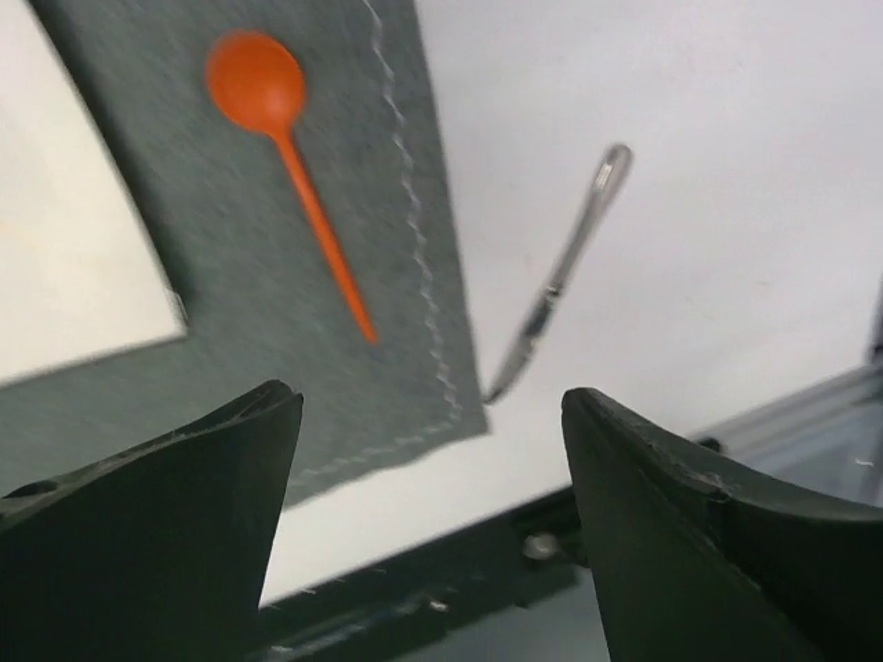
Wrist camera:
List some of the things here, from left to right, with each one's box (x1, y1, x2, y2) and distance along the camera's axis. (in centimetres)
gray placemat: [0, 0, 486, 503], 27.5 cm
white board: [0, 0, 185, 385], 25.8 cm
orange spoon: [207, 32, 377, 343], 24.4 cm
white board: [264, 0, 883, 601], 38.7 cm
silver knife: [484, 143, 632, 404], 32.3 cm

